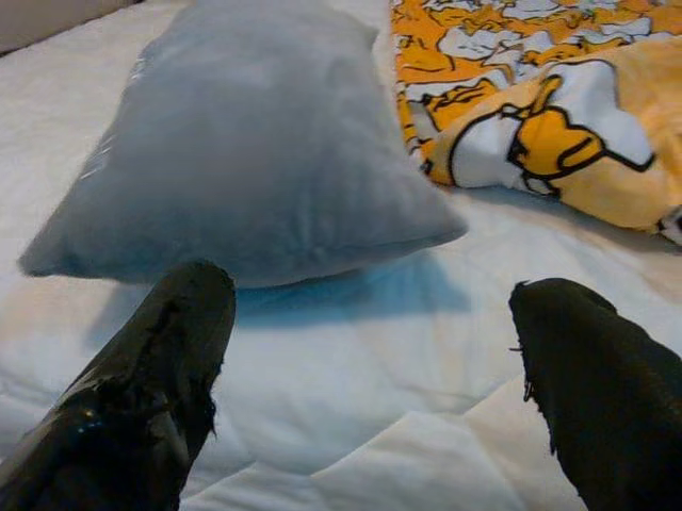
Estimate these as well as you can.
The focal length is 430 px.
Prompt: Estimate depth: the point at column 570, row 43.
Response: Close to 69.6 cm.

Prompt: which one closer to camera, the point at column 196, row 363 or the pillow at column 256, row 138?
Response: The point at column 196, row 363 is closer to the camera.

Prompt: what's the real distance the point at column 196, row 363 to the pillow at column 256, row 138
Response: approx 19.3 cm

Prompt: Tell me if the point at column 388, row 348 is beyond 61 cm from the camera.
Response: No

Prompt: I'd like to know the distance between the point at column 388, row 348 and the point at column 660, row 183.
Response: Somewhere around 23.5 cm.

Prompt: how far away is the point at column 44, row 170 from the camera in this shot
Response: Estimated at 47.0 cm.

